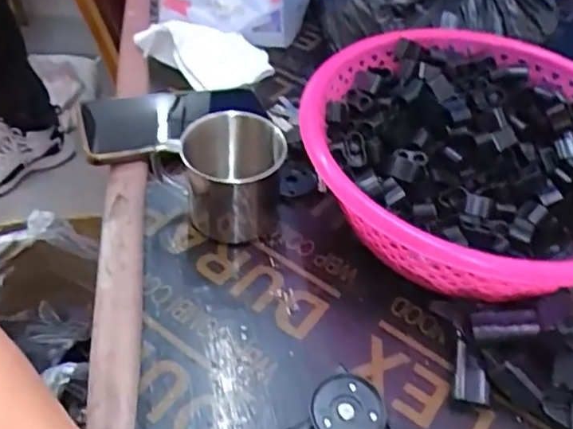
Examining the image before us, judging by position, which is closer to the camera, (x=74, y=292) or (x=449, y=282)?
(x=449, y=282)

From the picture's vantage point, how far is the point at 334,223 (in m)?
0.466

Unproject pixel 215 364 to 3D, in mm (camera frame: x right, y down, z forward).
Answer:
(-46, 96, 386)

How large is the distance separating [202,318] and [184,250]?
59 millimetres

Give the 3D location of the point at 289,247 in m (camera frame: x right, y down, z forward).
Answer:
(0.002, 0.025, 0.454)

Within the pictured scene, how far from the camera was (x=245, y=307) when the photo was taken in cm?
41.5

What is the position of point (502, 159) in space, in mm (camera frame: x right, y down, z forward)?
(167, -43, 455)

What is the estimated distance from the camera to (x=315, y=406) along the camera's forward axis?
1.127 ft

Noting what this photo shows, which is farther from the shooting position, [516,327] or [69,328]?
[69,328]

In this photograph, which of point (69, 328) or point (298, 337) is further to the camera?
point (69, 328)

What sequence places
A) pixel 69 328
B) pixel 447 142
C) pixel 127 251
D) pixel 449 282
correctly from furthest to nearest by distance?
pixel 69 328, pixel 447 142, pixel 127 251, pixel 449 282

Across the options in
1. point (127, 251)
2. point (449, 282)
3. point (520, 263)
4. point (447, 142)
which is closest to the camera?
point (520, 263)

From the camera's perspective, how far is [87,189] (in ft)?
4.587

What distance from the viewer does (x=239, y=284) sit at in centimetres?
42.9

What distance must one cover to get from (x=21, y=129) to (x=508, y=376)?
128.7 cm

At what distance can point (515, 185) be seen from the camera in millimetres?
453

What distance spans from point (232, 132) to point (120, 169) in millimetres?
102

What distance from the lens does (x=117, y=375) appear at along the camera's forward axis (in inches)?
14.44

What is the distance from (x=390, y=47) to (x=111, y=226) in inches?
10.56

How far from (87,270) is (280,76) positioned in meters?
0.345

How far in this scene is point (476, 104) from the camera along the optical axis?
48.2 cm

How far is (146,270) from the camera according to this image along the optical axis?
430mm

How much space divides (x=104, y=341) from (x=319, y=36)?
1.374 feet
